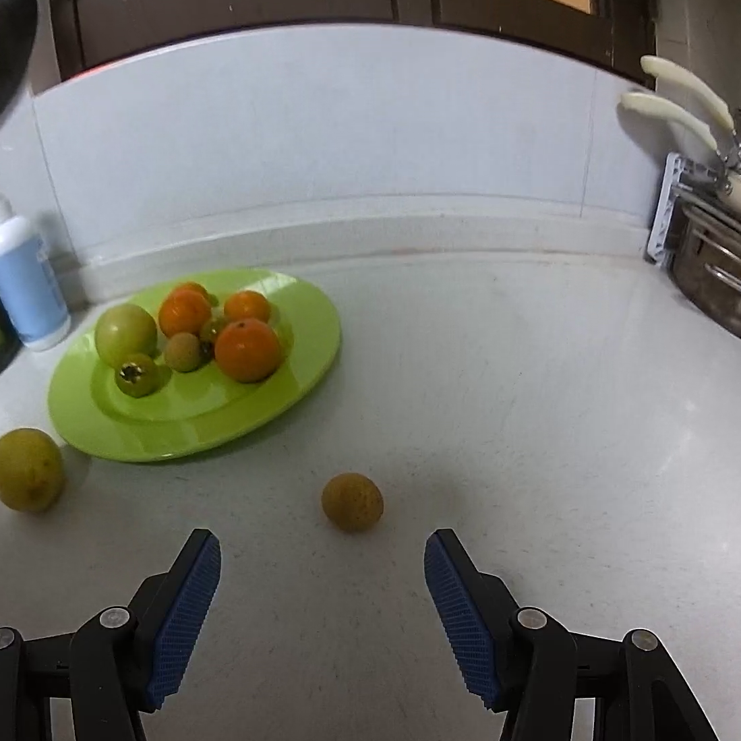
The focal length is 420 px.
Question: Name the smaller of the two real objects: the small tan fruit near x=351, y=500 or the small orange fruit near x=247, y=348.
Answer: small tan fruit

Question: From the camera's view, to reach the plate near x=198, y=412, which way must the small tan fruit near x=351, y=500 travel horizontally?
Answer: left

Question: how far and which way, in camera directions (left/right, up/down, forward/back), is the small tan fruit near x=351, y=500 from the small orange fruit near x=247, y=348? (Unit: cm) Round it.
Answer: right by 6 / down by 8 / back by 7

